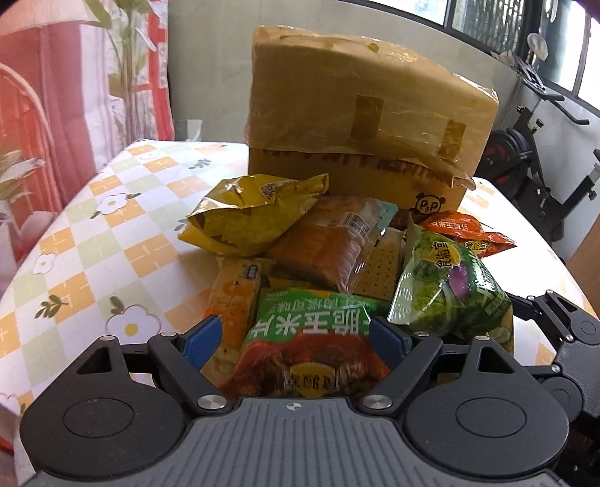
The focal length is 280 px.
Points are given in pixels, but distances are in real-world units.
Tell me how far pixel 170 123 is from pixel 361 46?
2.413ft

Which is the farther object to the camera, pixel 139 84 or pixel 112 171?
pixel 139 84

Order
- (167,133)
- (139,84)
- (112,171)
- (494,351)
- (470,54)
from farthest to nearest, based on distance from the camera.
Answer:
(470,54), (167,133), (139,84), (112,171), (494,351)

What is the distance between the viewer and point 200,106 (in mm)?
1278

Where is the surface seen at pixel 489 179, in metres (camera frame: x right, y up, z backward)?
(1.241, 0.479, -1.422)

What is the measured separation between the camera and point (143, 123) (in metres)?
0.594

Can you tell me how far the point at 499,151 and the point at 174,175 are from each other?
1.769 metres

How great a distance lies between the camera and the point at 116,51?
383mm

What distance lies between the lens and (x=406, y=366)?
0.074m

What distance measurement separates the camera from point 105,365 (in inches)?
3.01

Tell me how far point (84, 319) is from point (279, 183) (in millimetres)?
228

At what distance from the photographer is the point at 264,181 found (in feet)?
0.795

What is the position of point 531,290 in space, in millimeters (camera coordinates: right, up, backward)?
(352, -53, -304)

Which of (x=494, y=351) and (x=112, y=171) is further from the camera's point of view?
(x=112, y=171)

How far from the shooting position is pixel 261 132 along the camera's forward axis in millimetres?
276

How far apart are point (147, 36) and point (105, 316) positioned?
2.281 feet

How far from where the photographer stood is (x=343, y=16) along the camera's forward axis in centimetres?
102.5

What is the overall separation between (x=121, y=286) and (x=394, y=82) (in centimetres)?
34.7

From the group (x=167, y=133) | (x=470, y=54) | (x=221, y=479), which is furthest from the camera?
(x=470, y=54)

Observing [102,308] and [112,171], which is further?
[112,171]

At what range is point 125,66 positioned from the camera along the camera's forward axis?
43.9 centimetres

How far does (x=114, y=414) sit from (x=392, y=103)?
31.7cm

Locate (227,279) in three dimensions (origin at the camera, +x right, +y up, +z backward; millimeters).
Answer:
(-58, -21, -235)
